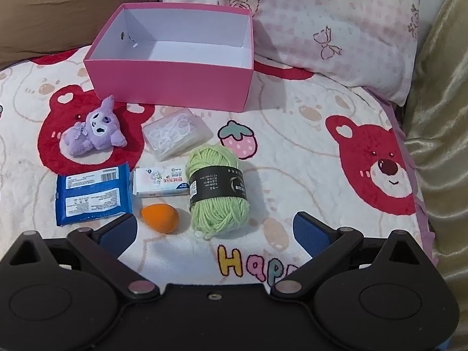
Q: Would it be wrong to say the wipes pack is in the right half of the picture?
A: Yes
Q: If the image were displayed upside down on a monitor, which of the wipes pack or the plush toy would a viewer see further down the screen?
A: The plush toy
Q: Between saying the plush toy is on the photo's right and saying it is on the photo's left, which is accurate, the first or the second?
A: The second
